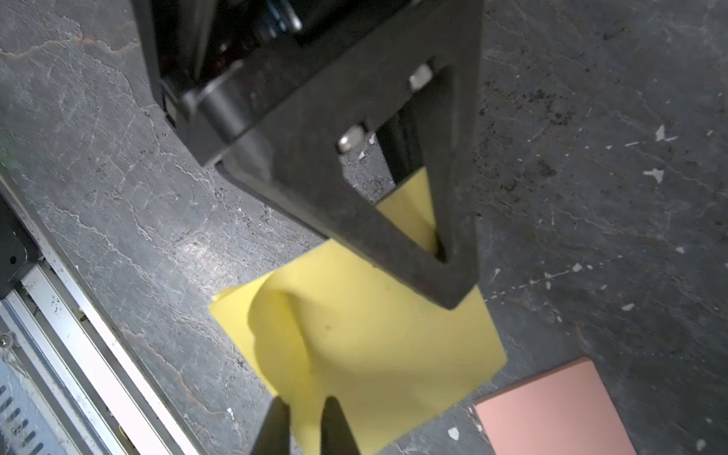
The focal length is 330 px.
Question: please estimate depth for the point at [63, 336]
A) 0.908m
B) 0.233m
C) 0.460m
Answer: B

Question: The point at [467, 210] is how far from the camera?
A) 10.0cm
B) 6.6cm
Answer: A

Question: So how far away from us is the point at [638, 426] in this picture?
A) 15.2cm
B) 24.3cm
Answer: B

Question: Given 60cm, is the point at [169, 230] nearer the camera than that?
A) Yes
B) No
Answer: A

